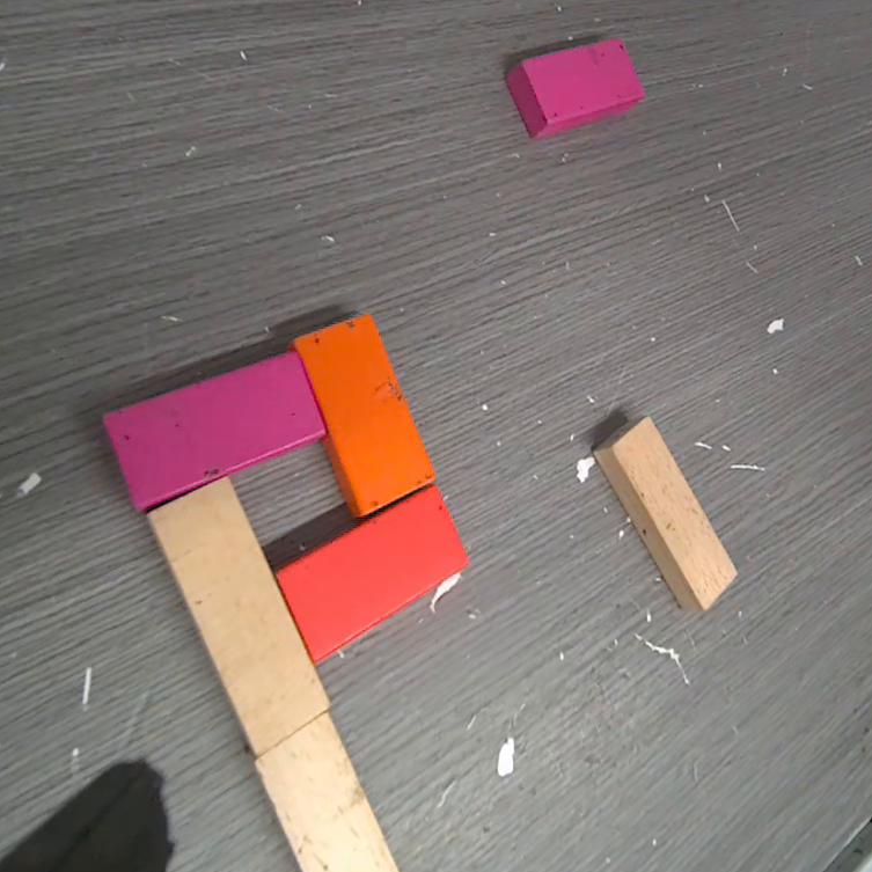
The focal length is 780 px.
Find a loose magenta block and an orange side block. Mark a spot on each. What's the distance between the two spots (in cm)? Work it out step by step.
Loose magenta block: pixel (576, 89), depth ≈ 34.2 cm
Orange side block: pixel (366, 416), depth ≈ 26.6 cm
Offset in the image plane ≈ 15.1 cm
Depth offset = 34.2 - 26.6 = 7.6 cm
Straight-line distance = √(offset in the image plane² + depth offset²) = √(15.1² + 7.6²) = 16.9 cm
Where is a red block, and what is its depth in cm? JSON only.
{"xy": [366, 574], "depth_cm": 25.4}
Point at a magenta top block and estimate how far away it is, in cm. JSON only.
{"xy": [218, 431], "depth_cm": 24.1}
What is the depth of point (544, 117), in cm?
33.1
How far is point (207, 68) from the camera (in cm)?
28.1
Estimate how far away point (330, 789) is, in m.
0.235
